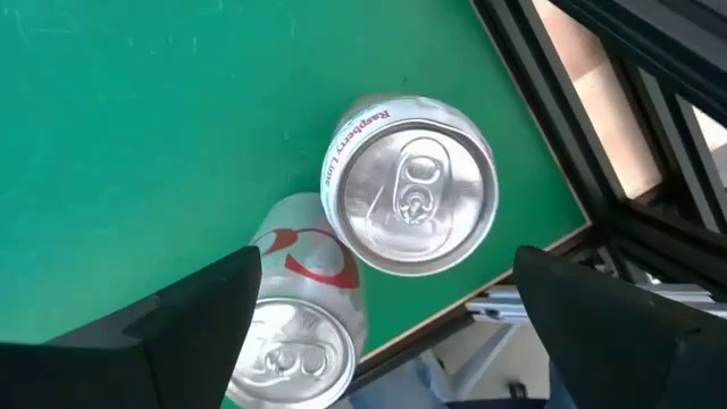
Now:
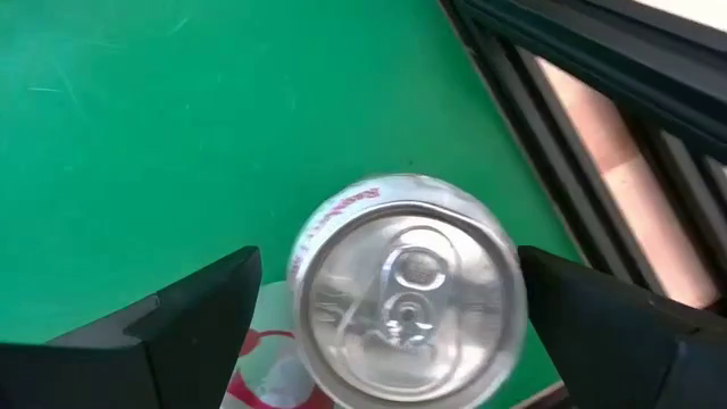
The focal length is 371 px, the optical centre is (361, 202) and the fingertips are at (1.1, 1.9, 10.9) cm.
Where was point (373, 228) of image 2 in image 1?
[386, 141]
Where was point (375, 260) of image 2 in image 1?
[389, 165]
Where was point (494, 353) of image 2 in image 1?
[476, 223]
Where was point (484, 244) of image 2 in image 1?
[469, 147]
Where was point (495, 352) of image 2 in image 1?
[477, 222]
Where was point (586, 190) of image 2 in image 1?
[558, 97]
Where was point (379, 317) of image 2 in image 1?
[395, 205]
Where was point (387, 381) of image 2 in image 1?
[402, 248]
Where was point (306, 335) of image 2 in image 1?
[342, 221]
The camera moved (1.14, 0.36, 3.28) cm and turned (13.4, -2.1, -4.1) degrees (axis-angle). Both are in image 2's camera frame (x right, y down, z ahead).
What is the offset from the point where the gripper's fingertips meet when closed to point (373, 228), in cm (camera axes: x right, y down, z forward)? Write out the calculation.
In image 1: (386, 141)
Lens distortion: small
With the camera's turn undone = (386, 141) rotated by (-13.4, 2.1, 4.1) degrees = (401, 231)
Disparity in x = 401 - 373 = 28 px
Pixels from centre = 401 - 361 = 40 px
Depth = (focal length * move right - pixels from centre * move ahead) / disparity = (371 * 1.14 - 40 * 3.28) / 28 = (422.94 - 131.2) / 28 = 291.74 / 28 = 10.4 cm
Right of the camera = (x - centre x) * depth / focal length = (373 - 361) * 10.4 / 371 = 0.3 cm
Down from the camera = (y - centre y) * depth / focal length = (228 - 202) * 10.4 / 371 = 0.7 cm
From the fingertips = (right, down, depth) - fingertips = (0.3, 0.7, 10.4) - (1.1, 1.9, 10.9) = (-0.8, -1.2, -0.5) cm
Is that point where the fingertips would close? maybe
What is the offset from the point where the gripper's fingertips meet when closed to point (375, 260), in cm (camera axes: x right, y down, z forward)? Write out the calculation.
In image 1: (389, 165)
Lens distortion: small
With the camera's turn undone = (389, 165) rotated by (-13.4, 2.1, 4.1) degrees = (402, 255)
Disparity in x = 402 - 375 = 27 px
Pixels from centre = 402 - 361 = 41 px
Depth = (focal length * move right - pixels from centre * move ahead) / disparity = (371 * 1.14 - 41 * 3.28) / 27 = (422.94 - 134.48) / 27 = 288.46 / 27 = 10.7 cm
Right of the camera = (x - centre x) * depth / focal length = (375 - 361) * 10.7 / 371 = 0.4 cm
Down from the camera = (y - centre y) * depth / focal length = (260 - 202) * 10.7 / 371 = 1.7 cm
From the fingertips = (right, down, depth) - fingertips = (0.4, 1.7, 10.7) - (1.1, 1.9, 10.9) = (-0.7, -0.2, -0.2) cm
Is that point where the fingertips would close? yes
